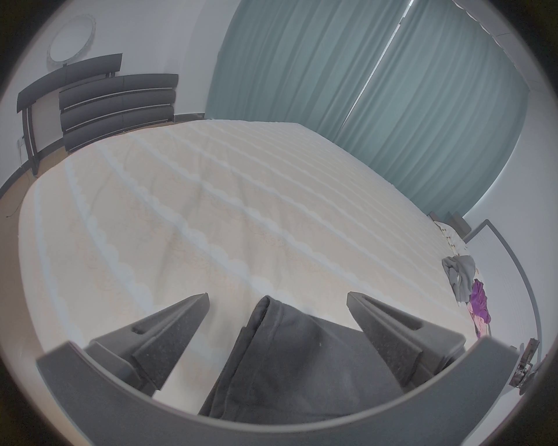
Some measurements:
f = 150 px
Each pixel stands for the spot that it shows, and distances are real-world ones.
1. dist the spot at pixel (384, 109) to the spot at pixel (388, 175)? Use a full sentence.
Measured in 3D, the distance from the spot at pixel (384, 109) to the spot at pixel (388, 175) is 61.6 cm.
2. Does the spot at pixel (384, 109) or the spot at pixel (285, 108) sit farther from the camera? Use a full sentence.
Of the pair the spot at pixel (384, 109) and the spot at pixel (285, 108), the one farther out is the spot at pixel (285, 108).
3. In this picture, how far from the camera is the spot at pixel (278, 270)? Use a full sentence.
Measured from the camera, the spot at pixel (278, 270) is 16.4 cm away.
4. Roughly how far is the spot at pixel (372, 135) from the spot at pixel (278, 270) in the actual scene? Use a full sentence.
The distance of the spot at pixel (372, 135) from the spot at pixel (278, 270) is about 150.1 cm.
